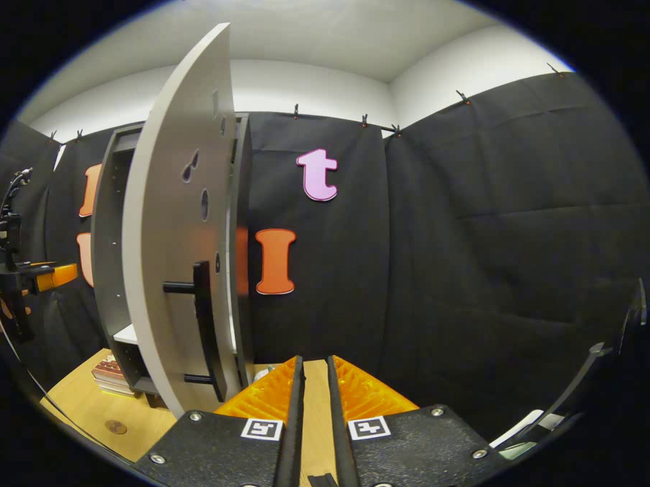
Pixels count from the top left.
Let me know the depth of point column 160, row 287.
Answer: Approximately 3.4 inches
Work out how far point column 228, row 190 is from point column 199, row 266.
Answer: Approximately 11.9 inches
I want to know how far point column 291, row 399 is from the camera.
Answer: Approximately 3.2 inches
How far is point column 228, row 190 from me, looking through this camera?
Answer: Approximately 14.0 inches
